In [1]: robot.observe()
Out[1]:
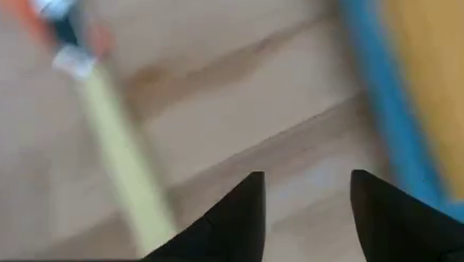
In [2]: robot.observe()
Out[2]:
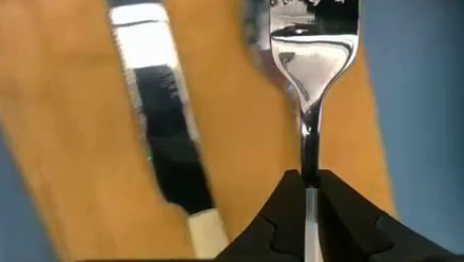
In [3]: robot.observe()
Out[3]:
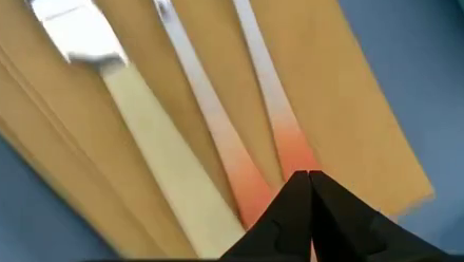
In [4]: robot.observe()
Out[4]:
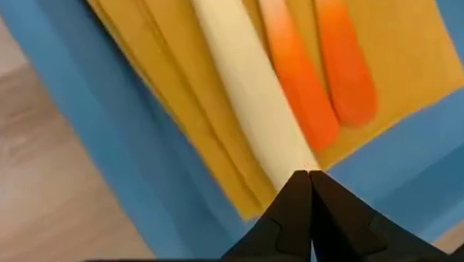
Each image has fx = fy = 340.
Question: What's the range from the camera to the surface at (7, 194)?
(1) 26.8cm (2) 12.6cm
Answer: 2

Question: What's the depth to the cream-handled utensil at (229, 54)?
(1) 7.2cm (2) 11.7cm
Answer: 2

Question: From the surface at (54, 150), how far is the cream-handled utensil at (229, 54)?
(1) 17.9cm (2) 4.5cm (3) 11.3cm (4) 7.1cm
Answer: 4

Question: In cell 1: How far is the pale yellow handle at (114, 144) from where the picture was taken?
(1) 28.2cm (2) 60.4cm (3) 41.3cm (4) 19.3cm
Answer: 4

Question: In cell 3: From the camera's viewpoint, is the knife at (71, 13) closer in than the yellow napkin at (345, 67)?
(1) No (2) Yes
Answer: 2

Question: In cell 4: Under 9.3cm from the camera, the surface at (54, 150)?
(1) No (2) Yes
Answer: 1

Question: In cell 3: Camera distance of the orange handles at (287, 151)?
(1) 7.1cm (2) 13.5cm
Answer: 2

